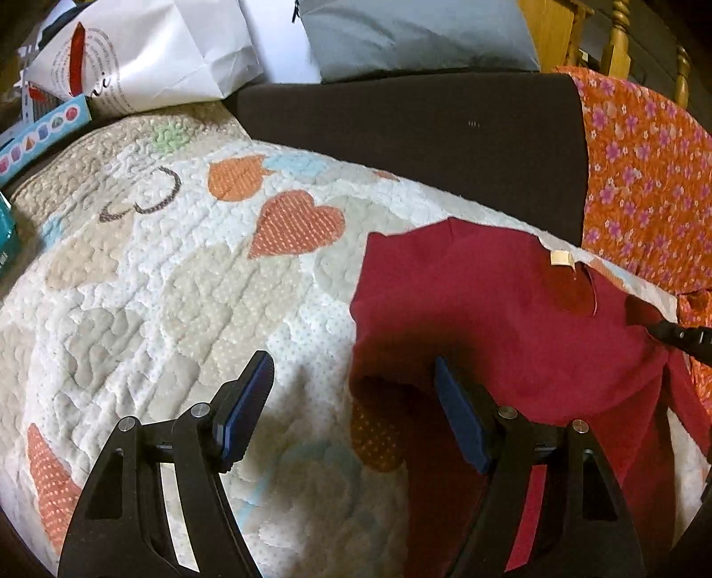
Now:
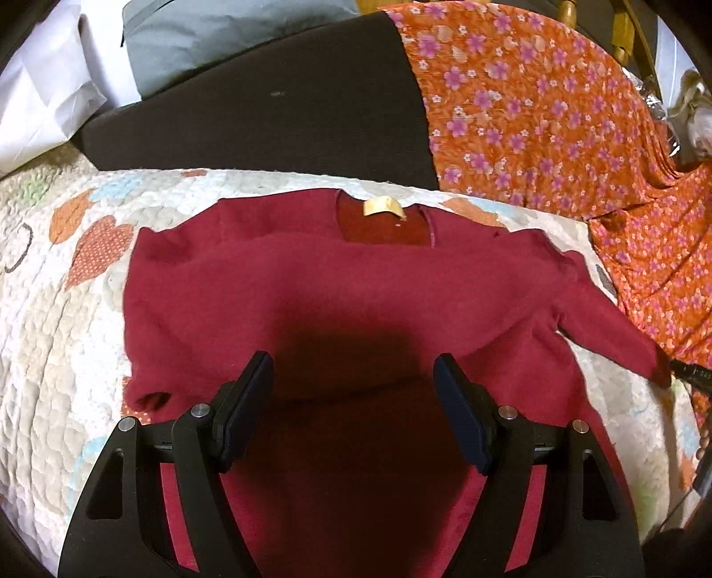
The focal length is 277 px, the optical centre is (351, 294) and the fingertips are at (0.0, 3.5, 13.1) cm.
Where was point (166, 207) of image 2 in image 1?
[376, 204]
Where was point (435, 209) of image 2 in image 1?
[592, 269]
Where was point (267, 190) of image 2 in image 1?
[470, 217]
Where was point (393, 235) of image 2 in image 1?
[567, 287]
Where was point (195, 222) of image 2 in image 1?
[432, 232]
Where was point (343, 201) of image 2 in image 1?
[537, 247]
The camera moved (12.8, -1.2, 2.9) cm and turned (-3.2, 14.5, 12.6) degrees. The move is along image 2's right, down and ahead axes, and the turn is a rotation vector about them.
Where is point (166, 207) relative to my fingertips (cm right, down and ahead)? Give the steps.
Same point in image 1: (376, 204)
Lens distortion: too large to triangulate
Depth by eye ≈ 23.0 cm
Right of the camera ≈ -19.2 cm
Down from the camera ≈ -9.0 cm
From the fingertips = (right, down, depth) - fingertips = (-19.2, -9.0, 23.0) - (0.0, 3.5, 13.1) = (-19.2, -12.5, 9.9) cm
Between the fingers? no
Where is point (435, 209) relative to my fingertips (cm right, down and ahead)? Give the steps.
Same point in image 1: (592, 269)
Lens distortion: too large to triangulate
Depth by eye ≈ 28.4 cm
Right of the camera ≈ 9.2 cm
Down from the camera ≈ -9.3 cm
From the fingertips = (right, down, depth) - fingertips = (9.2, -9.3, 28.4) - (0.0, 3.5, 13.1) = (9.2, -12.8, 15.3) cm
Between the fingers? no
